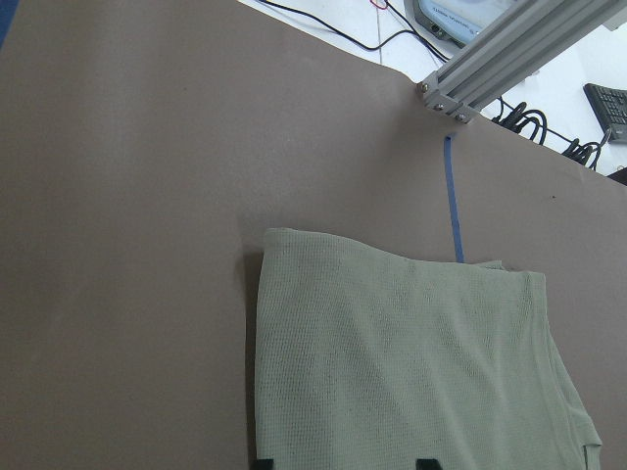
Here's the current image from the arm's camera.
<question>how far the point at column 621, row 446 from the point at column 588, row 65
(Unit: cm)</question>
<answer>96.0 centimetres</answer>
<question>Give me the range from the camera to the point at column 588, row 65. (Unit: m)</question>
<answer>1.091 metres</answer>
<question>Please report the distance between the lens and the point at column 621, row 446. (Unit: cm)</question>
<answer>45.3 centimetres</answer>
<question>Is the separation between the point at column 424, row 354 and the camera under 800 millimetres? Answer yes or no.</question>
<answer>Yes</answer>
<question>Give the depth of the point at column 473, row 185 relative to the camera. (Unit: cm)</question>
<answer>49.1 centimetres</answer>
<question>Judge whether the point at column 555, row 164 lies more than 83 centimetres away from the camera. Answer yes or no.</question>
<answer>No</answer>
